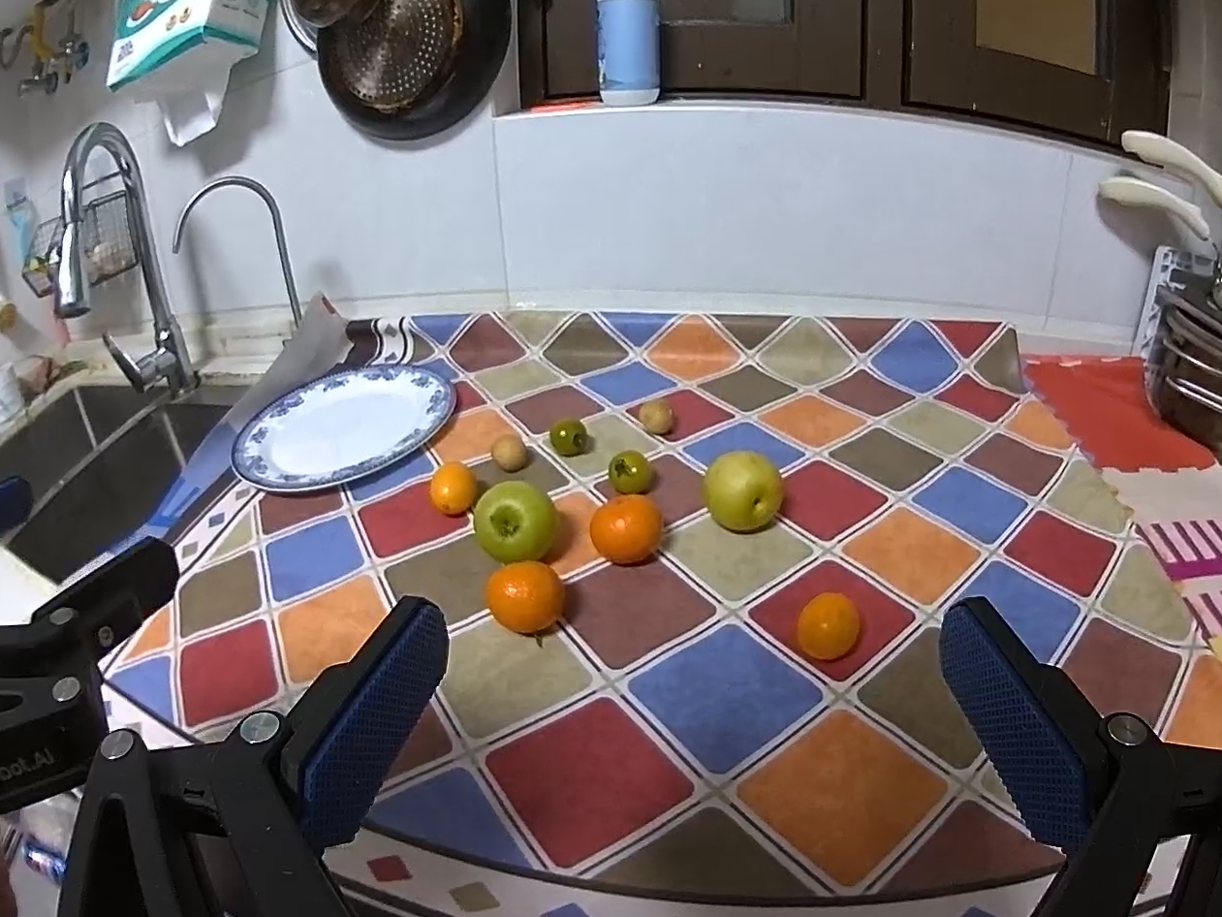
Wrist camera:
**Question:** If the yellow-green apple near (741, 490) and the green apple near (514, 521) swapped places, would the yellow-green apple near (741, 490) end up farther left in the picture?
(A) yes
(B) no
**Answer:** (A)

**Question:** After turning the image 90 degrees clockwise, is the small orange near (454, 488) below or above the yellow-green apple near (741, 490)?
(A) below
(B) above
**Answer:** (B)

